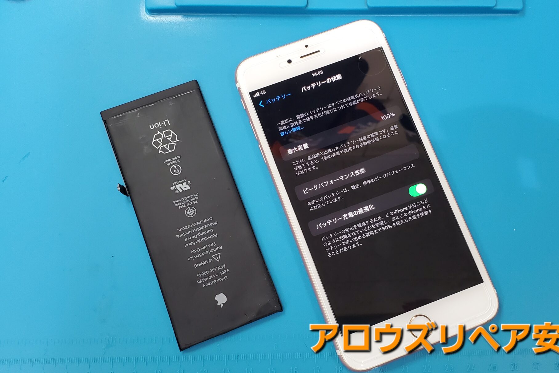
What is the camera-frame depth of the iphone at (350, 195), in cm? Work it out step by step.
Edge pixels: (314, 35), (429, 352)
Actual size across the line of sight ≈ 15.9 cm
Size in the image = √((429 − 314)² + (352 − 35)²) = 337 px
Focal length ≈ 520 px
Distance from the camera = focal length × actual size ÷ size in the image = 520 × 15.9 ÷ 337 = 24.5 cm
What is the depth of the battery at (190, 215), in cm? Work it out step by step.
Edge pixels: (143, 96), (231, 331)
Actual size across the line of sight ≈ 11.7 cm
Size in the image = √((231 − 143)² + (331 − 96)²) = 251 px
Distance from the camera = focal length × actual size ÷ size in the image = 520 × 11.7 ÷ 251 = 24.2 cm
